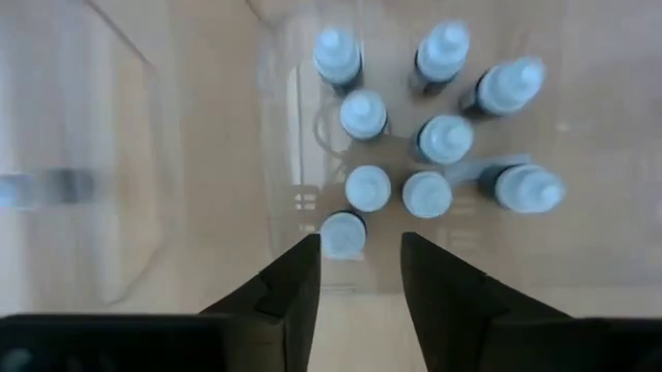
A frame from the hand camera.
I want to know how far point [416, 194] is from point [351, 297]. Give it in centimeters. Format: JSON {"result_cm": 7.1}
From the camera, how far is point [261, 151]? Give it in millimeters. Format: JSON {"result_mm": 164}
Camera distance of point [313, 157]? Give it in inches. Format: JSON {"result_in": 6.4}
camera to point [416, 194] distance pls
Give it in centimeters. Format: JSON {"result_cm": 11.6}
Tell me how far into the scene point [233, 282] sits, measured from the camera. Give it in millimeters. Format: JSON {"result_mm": 170}
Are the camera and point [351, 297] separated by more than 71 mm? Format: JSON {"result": true}
